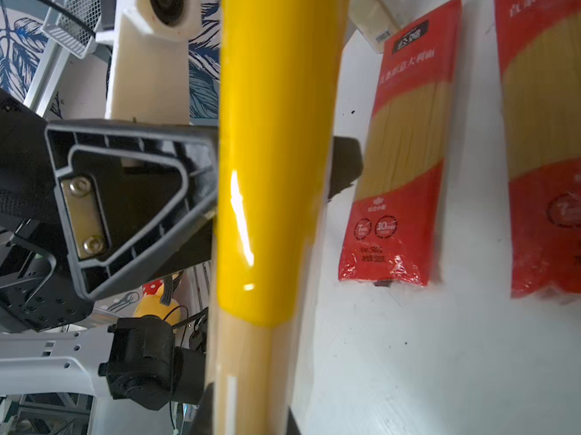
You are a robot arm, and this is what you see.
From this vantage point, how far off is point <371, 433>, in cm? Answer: approximately 24.0 centimetres
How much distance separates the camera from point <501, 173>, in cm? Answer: approximately 26.1 centimetres
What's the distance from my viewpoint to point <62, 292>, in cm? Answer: approximately 19.0 centimetres
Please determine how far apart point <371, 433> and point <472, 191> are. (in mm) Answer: approximately 202 millimetres
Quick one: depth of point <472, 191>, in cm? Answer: approximately 27.1 centimetres
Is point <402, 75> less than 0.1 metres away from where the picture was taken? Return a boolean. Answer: false
